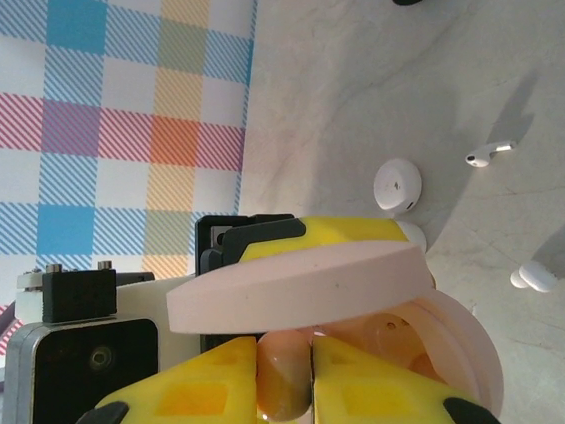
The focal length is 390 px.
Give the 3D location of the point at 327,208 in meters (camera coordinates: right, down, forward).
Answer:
(0.054, -0.004, 0.477)

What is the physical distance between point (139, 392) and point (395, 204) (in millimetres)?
307

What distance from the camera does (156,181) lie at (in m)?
0.731

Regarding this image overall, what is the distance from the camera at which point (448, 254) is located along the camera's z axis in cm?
31.5

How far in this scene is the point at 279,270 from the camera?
2.60 inches

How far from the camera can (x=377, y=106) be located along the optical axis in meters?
0.403

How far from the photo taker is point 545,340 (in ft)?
0.809

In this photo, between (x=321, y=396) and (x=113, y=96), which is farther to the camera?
(x=113, y=96)

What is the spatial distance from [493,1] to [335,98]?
0.206 m

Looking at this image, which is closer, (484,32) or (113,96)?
(484,32)

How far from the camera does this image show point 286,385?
0.083m

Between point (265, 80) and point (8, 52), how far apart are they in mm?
407

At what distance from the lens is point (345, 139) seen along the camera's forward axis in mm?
449

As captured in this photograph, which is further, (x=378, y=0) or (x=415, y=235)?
(x=378, y=0)

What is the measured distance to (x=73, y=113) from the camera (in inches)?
25.86

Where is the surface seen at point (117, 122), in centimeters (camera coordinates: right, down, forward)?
(-29.2, -15.8, 68.9)

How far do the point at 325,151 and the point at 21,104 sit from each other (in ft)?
1.651
